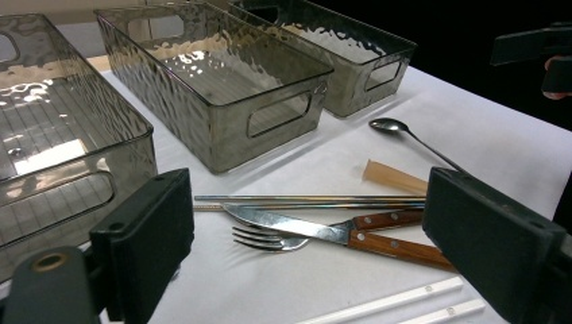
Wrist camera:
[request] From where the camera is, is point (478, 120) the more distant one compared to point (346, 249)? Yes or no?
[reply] yes
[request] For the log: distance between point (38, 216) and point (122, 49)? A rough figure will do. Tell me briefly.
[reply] Straight line: 20 cm.
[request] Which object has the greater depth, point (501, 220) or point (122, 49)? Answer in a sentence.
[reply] That would be point (122, 49).
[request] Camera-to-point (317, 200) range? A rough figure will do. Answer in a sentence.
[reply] It's about 27 cm away.
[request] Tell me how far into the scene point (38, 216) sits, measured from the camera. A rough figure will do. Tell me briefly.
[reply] 21 cm, roughly.
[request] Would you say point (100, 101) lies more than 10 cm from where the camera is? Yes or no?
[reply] yes
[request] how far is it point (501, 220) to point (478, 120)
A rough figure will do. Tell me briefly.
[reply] approx 45 cm
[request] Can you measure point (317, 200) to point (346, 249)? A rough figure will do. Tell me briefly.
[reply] Just about 5 cm.
